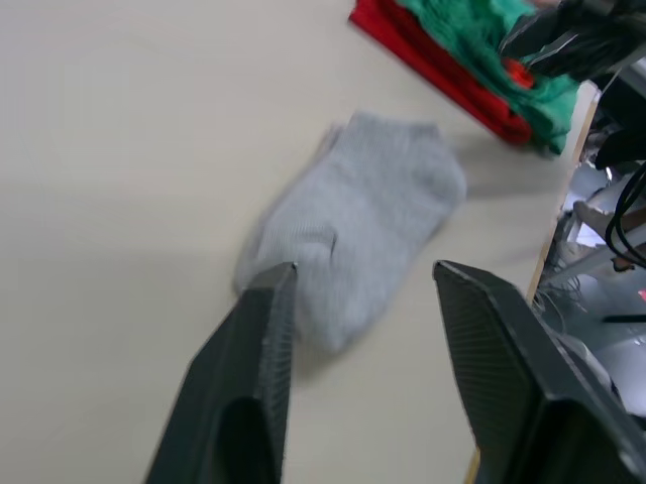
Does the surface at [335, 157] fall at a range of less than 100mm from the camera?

no

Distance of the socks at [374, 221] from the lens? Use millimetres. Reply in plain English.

The distance from the camera to the socks at [374, 221] is 219mm.

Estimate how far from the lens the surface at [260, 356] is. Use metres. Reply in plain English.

The camera sees the surface at [260, 356] at a depth of 0.06m.

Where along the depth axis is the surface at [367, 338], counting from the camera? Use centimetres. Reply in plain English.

From the viewpoint of this photo, the surface at [367, 338] is 19cm away.

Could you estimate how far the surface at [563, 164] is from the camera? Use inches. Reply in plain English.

The surface at [563, 164] sits 15in from the camera.

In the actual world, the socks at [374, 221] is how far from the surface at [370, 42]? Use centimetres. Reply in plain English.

distance from the socks at [374, 221] to the surface at [370, 42] is roughly 22cm

